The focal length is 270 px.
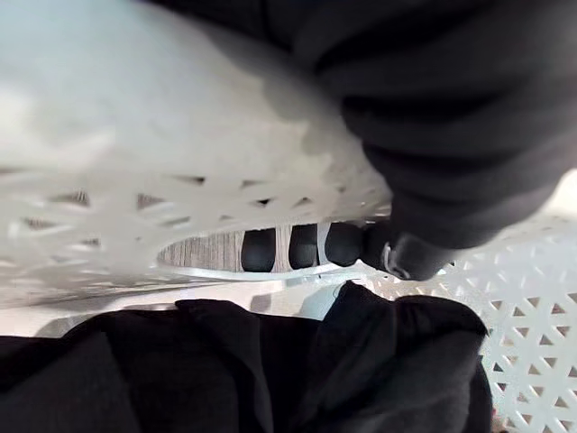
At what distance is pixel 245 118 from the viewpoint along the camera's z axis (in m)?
0.05

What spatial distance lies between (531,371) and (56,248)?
21.6 centimetres

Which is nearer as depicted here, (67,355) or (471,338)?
(67,355)

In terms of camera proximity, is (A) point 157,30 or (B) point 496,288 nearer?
(A) point 157,30

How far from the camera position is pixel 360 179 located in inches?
2.82

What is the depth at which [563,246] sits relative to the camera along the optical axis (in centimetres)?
14.2

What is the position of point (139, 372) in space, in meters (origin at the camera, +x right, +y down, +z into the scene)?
(-0.046, 0.043, 0.079)

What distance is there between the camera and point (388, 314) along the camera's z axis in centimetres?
11.3

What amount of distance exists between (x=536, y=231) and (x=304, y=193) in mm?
136

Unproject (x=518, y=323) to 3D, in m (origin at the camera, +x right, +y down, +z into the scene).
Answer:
(0.126, 0.056, 0.154)

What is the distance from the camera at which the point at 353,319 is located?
0.12 meters

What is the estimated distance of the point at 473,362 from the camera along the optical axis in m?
0.11

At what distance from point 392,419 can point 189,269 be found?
90mm

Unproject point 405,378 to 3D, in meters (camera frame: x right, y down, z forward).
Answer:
(0.040, 0.056, 0.100)

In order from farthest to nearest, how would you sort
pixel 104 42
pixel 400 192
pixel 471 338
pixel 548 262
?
pixel 548 262 > pixel 471 338 > pixel 400 192 > pixel 104 42

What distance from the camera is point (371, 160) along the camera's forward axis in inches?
2.39

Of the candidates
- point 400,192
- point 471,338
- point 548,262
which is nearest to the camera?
point 400,192

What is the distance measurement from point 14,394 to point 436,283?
0.21 m

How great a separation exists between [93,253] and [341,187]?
69mm

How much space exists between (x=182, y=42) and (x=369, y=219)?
8.0 centimetres

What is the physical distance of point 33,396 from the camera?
0.06 m

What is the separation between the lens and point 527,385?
0.15m

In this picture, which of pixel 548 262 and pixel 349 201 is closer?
pixel 349 201
